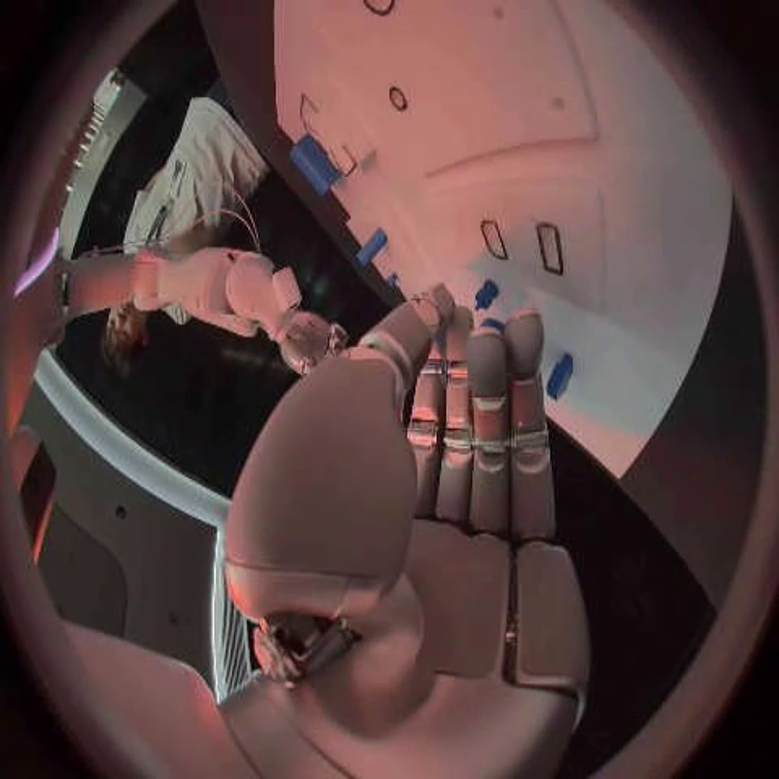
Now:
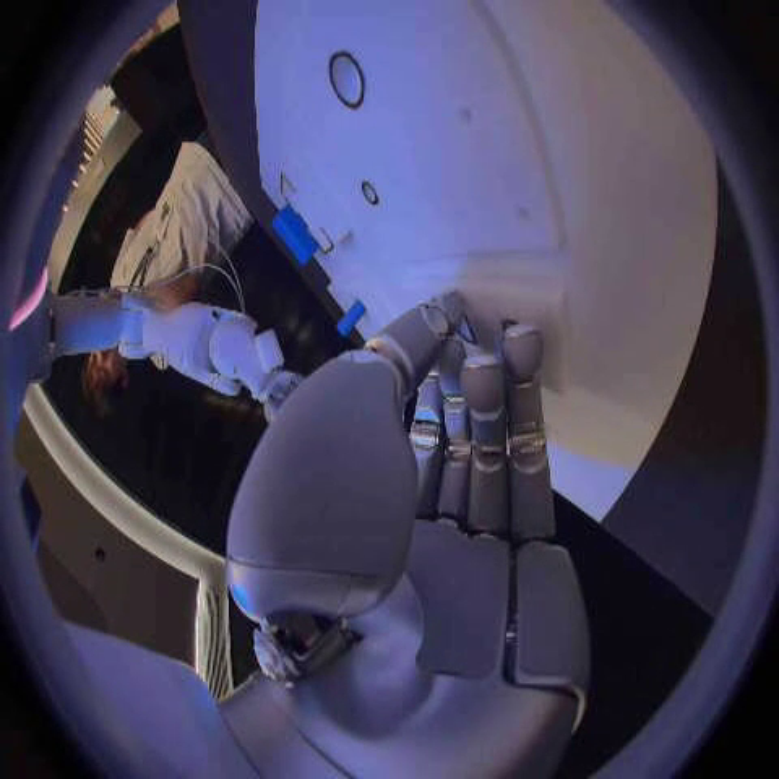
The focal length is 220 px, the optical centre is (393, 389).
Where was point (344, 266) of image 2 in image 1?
[366, 191]
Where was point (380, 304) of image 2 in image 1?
[402, 229]
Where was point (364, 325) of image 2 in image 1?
[383, 257]
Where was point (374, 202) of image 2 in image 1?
[402, 107]
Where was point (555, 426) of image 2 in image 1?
[583, 357]
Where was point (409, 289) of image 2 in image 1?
[435, 205]
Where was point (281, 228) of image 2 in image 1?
[299, 159]
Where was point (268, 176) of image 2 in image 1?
[286, 105]
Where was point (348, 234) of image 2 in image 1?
[371, 152]
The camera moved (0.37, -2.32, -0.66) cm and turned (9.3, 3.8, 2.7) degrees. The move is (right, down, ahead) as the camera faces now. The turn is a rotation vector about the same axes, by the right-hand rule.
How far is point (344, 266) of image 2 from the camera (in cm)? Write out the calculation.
Same point in image 1: (366, 191)
Lens distortion: too large to triangulate
Estimated depth ≈ 21.9 cm
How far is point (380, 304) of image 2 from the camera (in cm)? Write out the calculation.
Same point in image 1: (402, 229)
Lens distortion: too large to triangulate
Estimated depth ≈ 21.2 cm
